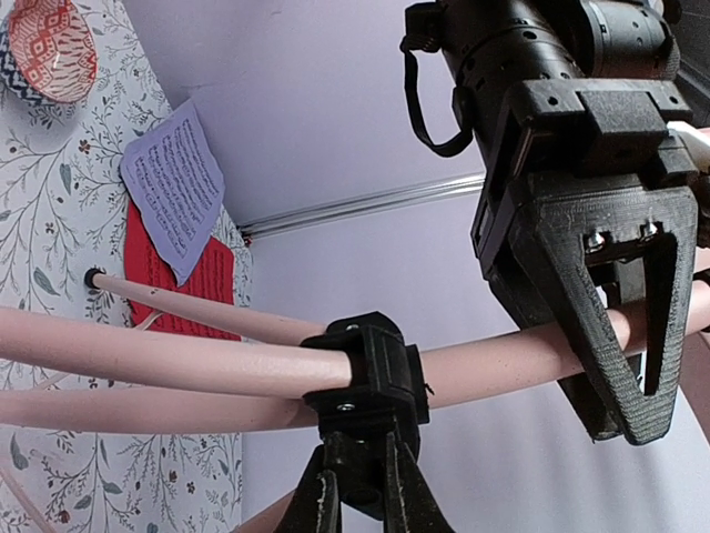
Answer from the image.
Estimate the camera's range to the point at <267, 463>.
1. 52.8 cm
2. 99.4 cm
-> 1
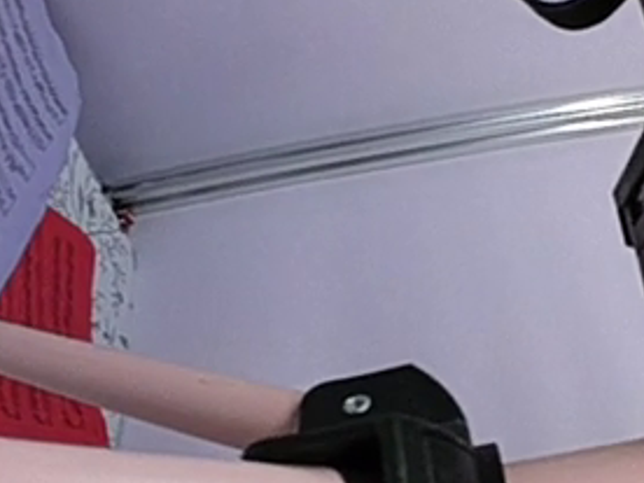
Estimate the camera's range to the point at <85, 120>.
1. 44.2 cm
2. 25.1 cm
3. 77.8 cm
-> 3
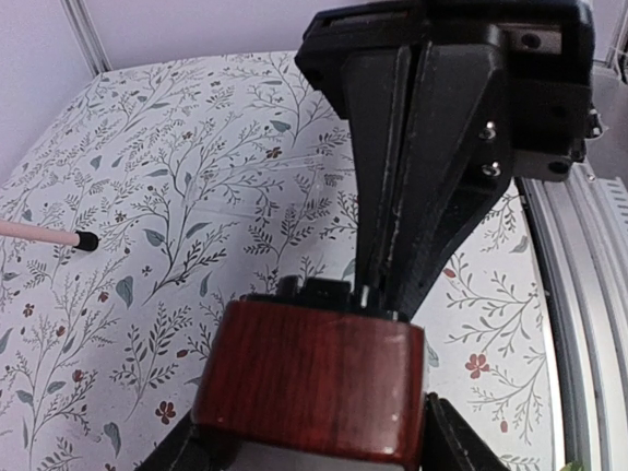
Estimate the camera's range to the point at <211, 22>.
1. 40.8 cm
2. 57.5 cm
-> 2
